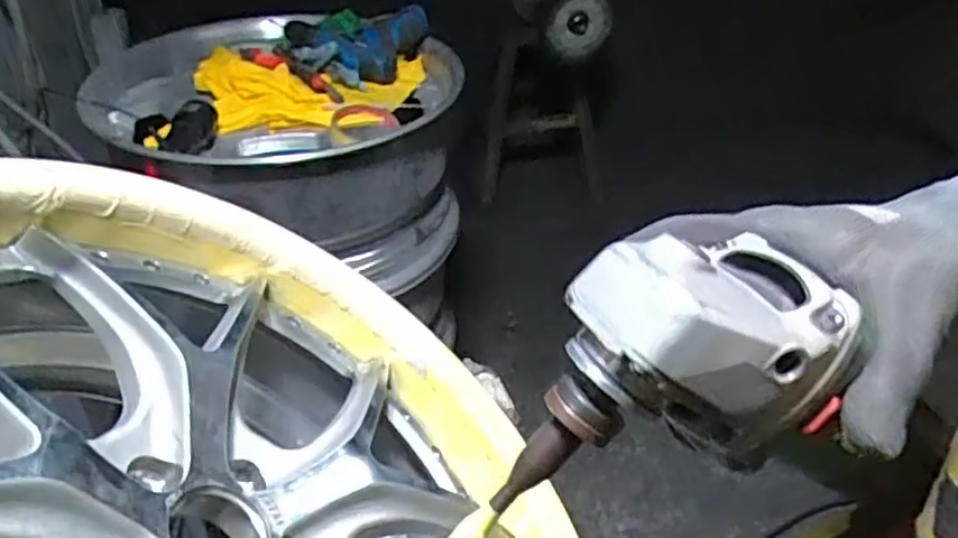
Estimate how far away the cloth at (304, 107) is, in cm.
96.9
